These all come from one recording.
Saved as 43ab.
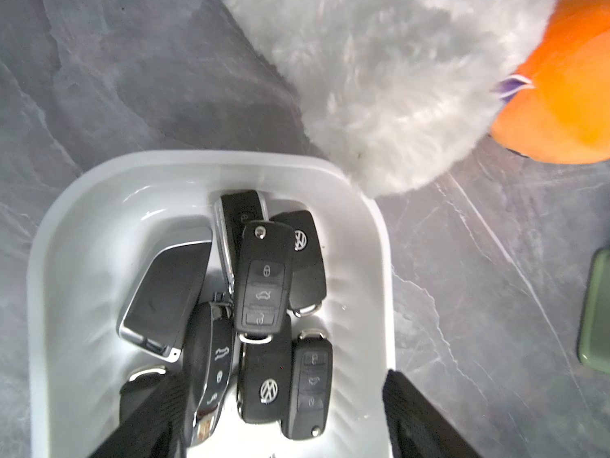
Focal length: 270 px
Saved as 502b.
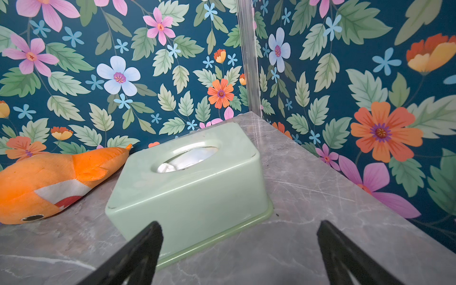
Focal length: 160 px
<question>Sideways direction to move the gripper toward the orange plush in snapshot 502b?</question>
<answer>left</answer>
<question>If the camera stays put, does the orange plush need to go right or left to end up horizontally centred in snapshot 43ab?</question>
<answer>left</answer>
